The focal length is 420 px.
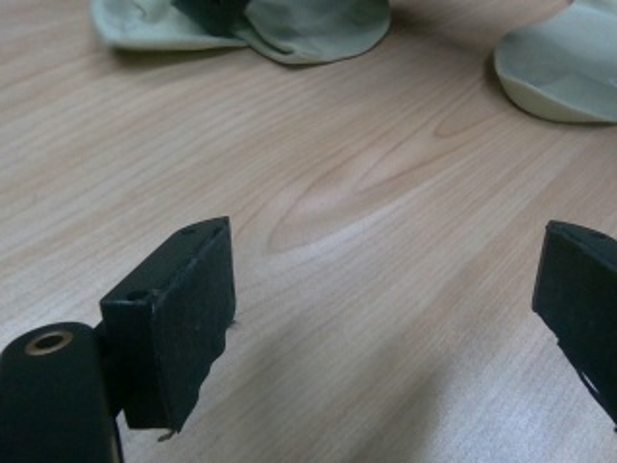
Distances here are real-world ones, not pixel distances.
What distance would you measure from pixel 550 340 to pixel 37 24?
240mm

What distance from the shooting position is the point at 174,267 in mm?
75

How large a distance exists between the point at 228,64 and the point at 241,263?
10.1 cm

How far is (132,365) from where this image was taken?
2.70 inches

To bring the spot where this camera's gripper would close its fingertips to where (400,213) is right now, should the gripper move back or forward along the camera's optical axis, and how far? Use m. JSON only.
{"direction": "forward", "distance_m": 0.037}

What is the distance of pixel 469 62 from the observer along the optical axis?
0.206 metres

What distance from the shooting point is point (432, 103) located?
186mm

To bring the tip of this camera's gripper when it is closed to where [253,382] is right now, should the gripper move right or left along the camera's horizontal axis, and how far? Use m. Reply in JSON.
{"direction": "left", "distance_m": 0.035}

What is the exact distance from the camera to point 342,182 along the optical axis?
155 mm

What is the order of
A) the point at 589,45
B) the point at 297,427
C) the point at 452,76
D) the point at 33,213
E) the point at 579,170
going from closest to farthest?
1. the point at 297,427
2. the point at 33,213
3. the point at 579,170
4. the point at 452,76
5. the point at 589,45

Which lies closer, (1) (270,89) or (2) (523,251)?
(2) (523,251)

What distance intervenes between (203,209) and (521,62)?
6.92 inches

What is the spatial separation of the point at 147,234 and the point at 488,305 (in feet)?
0.366

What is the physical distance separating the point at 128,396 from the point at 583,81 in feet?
0.762

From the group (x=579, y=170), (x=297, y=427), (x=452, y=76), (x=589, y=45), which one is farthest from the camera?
(x=589, y=45)

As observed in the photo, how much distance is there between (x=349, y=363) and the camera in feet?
0.387

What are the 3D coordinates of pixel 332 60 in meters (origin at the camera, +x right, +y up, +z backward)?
(0.012, 0.080, -0.196)

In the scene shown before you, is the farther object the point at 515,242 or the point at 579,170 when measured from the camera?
the point at 579,170

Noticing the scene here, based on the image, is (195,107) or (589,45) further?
(589,45)

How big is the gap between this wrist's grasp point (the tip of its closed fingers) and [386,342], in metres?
0.027

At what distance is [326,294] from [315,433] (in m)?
0.040

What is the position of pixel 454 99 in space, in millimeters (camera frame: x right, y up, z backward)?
(68, 62, -189)

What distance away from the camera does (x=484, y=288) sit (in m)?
0.134

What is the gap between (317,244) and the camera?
0.458ft

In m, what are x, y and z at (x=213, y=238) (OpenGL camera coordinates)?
(-0.019, -0.001, -0.088)

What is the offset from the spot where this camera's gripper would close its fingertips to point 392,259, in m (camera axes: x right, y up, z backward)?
(0.008, -0.002, -0.026)

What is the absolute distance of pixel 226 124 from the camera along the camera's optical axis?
16.8 centimetres
